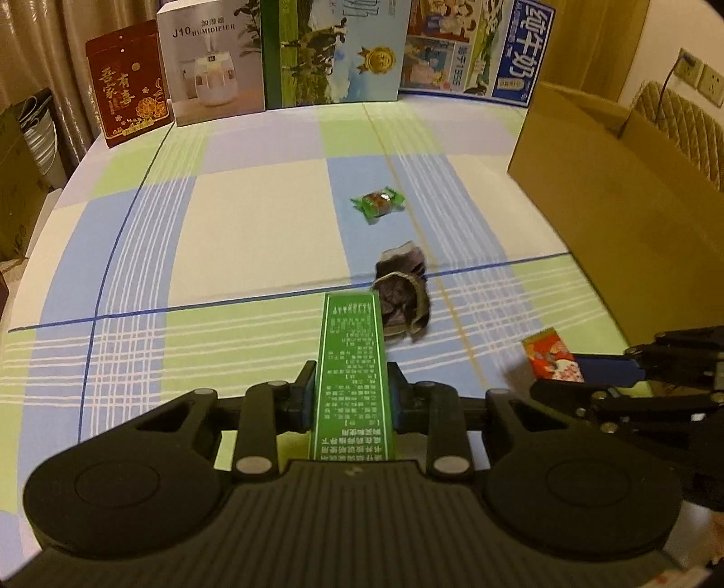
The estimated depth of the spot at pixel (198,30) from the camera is 30.1 centimetres.
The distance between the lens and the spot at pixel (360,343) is 12.9 centimetres.
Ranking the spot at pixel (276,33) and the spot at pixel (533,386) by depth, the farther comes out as the spot at pixel (276,33).
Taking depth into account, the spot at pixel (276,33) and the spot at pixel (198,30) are 10.4 centimetres apart.
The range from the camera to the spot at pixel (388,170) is 35.6 centimetres.
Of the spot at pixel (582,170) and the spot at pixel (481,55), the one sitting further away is the spot at pixel (481,55).
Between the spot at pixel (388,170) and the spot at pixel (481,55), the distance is 33.4 centimetres.
